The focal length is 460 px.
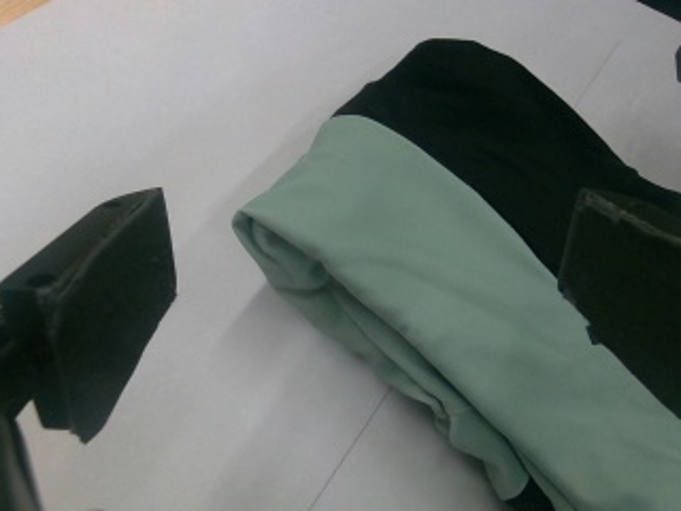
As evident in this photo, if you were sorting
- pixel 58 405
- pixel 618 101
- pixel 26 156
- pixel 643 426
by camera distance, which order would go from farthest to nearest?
pixel 618 101 → pixel 26 156 → pixel 643 426 → pixel 58 405

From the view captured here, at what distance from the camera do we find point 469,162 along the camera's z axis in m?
0.18

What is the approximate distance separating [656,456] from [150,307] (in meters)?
0.17

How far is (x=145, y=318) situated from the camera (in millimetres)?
86

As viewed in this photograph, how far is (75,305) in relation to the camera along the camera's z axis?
66 mm

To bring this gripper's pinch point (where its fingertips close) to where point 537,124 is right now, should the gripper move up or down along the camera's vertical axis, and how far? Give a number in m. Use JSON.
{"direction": "up", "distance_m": 0.054}

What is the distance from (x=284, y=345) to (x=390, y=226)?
78mm

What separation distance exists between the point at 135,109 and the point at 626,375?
26.6cm

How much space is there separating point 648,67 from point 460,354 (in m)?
0.30

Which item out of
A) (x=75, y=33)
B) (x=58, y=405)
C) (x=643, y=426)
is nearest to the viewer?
(x=58, y=405)

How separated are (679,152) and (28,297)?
14.10 inches

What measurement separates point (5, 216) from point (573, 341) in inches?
9.97

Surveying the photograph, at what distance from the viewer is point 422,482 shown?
189mm

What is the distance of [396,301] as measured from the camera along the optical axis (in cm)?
15.8

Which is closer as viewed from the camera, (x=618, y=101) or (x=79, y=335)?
(x=79, y=335)

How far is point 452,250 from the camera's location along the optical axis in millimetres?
168

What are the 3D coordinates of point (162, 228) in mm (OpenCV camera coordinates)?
(-35, -5, 91)

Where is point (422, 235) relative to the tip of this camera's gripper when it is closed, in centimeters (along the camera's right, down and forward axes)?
(2.5, -0.3, 6.1)

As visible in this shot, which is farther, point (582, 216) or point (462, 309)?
point (462, 309)

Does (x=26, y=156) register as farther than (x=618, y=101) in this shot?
No

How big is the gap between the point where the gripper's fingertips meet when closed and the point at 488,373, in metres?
0.08

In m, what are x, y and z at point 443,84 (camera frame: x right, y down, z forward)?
(0.048, -0.079, 0.213)

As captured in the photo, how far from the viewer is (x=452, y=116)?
199 millimetres

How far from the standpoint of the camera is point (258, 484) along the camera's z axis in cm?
18.1

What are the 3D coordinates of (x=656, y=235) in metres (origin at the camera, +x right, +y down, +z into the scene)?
(0.049, -0.003, 0.072)

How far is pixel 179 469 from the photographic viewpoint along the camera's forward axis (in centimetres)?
18.0

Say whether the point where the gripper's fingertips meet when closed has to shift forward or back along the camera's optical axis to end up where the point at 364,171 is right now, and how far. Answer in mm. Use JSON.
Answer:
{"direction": "forward", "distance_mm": 68}
